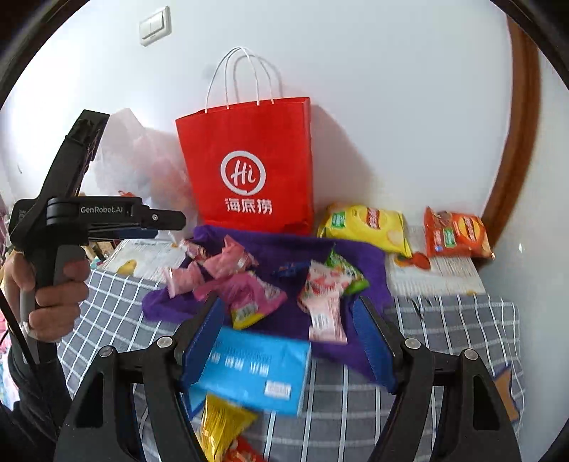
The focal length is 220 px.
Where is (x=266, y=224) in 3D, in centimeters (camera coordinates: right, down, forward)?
(-4.2, -3.4, 41.4)

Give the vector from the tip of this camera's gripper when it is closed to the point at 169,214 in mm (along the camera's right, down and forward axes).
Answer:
(-110, -61, 49)

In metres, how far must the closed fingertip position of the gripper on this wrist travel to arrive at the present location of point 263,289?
0.181

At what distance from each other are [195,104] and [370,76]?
0.352 meters

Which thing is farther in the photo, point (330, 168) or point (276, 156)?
point (330, 168)

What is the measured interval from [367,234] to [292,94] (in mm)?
300

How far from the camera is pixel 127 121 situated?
29.0cm

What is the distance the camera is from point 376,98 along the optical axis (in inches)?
12.42

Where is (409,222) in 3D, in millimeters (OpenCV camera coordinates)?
(291, -48, 475)

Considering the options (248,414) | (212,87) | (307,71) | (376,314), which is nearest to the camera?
(376,314)

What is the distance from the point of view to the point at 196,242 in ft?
1.335

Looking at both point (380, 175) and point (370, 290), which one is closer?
point (370, 290)

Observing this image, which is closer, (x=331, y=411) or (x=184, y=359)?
(x=184, y=359)

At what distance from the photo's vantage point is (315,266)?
1.088 ft

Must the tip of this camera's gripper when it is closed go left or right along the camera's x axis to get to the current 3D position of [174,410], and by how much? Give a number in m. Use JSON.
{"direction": "left", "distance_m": 0.033}

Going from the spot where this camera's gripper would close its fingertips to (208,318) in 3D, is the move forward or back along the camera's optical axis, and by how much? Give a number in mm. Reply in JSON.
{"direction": "back", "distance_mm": 41}

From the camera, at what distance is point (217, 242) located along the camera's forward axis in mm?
435

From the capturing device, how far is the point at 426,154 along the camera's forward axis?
1.195 feet

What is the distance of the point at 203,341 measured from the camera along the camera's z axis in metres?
0.080

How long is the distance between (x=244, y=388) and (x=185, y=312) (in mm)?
153

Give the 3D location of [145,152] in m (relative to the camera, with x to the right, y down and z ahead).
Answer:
(-0.281, -0.176, 0.337)

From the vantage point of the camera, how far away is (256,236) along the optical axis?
0.422 metres

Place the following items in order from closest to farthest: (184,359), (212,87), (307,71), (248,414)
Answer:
(184,359), (248,414), (307,71), (212,87)

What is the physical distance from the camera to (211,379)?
0.193m

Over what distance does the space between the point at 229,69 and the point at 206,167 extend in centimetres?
20.6

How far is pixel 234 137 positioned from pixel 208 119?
56mm

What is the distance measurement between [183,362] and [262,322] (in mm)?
254
